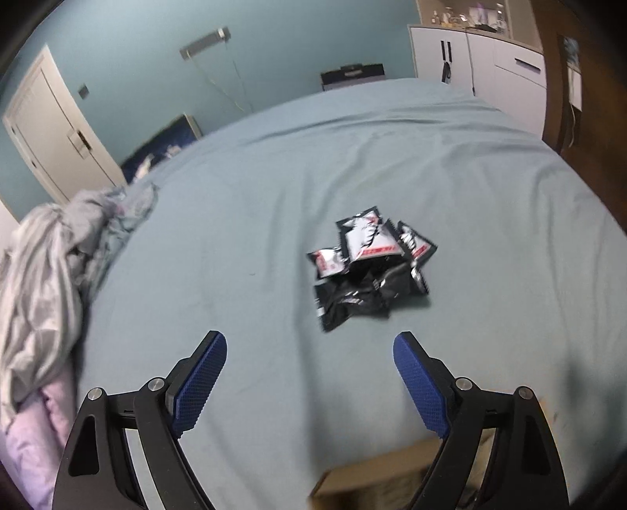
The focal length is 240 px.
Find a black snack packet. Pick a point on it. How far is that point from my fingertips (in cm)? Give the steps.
Where the fingertips would meet: pixel (310, 329), depth: about 13.1 cm
Black snack packet: pixel (327, 259), depth: about 25.1 cm
Ahead = object depth - fingertip depth = 25.1 - 13.1 = 12.0 cm
Right of the fingertips: about 1.8 cm
Down from the fingertips: about -4.2 cm
Total distance = sqrt(ahead^2 + right^2 + down^2) = sqrt(12.0^2 + 1.8^2 + (-4.2)^2) = 12.8 cm
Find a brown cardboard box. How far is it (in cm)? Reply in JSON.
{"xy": [410, 463], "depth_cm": 14.3}
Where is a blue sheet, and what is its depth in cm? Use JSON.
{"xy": [480, 163], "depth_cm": 31.3}
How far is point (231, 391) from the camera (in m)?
0.222
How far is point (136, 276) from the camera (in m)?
0.384
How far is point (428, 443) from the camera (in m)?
0.149
